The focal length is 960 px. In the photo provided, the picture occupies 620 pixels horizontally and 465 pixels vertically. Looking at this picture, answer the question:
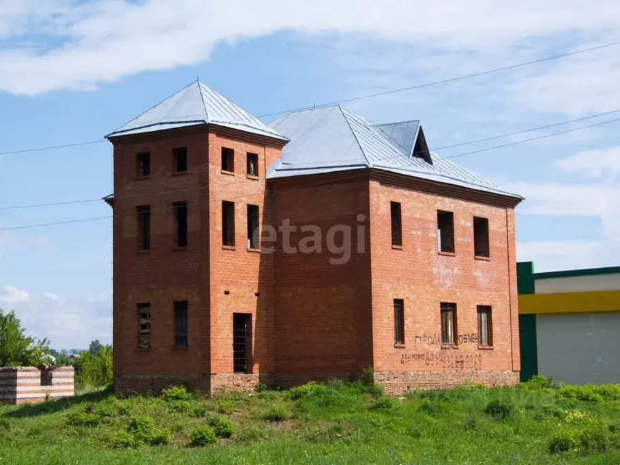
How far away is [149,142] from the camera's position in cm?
3172

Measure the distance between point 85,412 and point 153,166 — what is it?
8183mm

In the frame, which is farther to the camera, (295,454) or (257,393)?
(257,393)

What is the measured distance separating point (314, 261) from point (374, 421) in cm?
710

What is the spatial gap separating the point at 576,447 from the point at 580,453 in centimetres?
34

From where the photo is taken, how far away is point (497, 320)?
36250 millimetres

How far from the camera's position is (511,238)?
37313 millimetres

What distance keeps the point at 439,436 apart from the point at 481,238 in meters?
12.8

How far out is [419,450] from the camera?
23281mm

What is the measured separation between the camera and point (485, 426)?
27.0m

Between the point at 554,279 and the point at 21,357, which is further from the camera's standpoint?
the point at 21,357

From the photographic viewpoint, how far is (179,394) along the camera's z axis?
95.3ft

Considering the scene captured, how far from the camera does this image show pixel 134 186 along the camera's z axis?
31922 millimetres

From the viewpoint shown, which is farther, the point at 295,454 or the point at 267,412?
the point at 267,412

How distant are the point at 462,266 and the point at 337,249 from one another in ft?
19.4

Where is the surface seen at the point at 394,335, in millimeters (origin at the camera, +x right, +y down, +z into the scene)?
(2761, 3351, 31453)

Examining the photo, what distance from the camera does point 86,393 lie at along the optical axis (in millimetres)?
37594

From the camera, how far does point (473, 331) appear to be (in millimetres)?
35031

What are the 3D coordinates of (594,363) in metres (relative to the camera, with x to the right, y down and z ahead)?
(13.19, 6.06, 44.69)

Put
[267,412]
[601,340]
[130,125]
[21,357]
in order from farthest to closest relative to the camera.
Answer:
[21,357] > [601,340] > [130,125] > [267,412]

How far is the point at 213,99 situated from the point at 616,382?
77.7ft

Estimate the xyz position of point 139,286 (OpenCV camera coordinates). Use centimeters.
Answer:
(-557, 177, 3150)

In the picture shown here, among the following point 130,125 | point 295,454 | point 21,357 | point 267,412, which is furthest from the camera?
point 21,357
